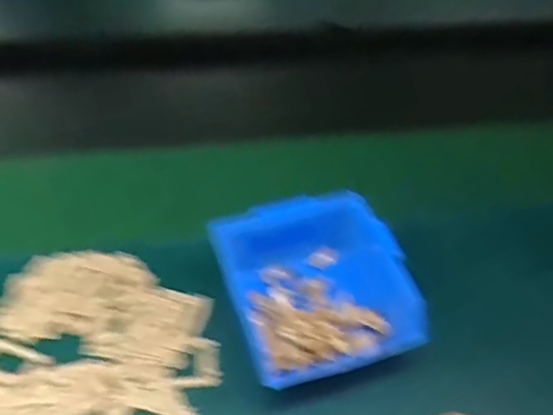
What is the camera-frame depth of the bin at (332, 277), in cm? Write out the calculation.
Edge pixels: (287, 199), (347, 371)
Physical size across the view ≈ 14.1 cm
Size in pixels = √((347 - 287)² + (371 - 199)²) = 182 px
Focal length ≈ 600 px
Distance from the camera = focal length · physical size / size in pixels = 600 · 14.1 / 182 = 46.5 cm
